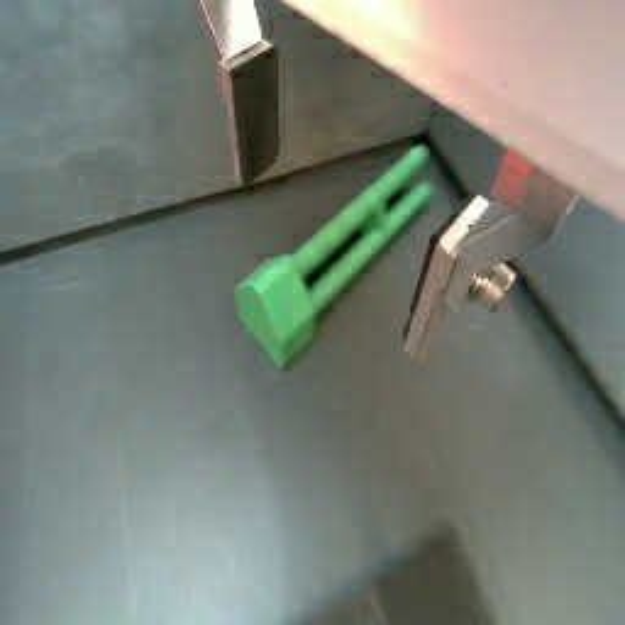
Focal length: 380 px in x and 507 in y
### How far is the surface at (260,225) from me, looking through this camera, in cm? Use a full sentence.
The surface at (260,225) is at a depth of 26.8 centimeters.

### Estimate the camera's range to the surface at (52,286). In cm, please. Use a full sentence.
The range from the camera to the surface at (52,286) is 24.1 centimeters.

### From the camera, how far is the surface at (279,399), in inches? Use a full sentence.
The z-distance from the camera to the surface at (279,399) is 8.2 inches.

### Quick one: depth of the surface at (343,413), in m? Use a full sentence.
From the lens, the surface at (343,413) is about 0.206 meters away.

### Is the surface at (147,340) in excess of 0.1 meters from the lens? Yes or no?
Yes

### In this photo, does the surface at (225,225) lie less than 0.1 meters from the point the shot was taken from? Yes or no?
No

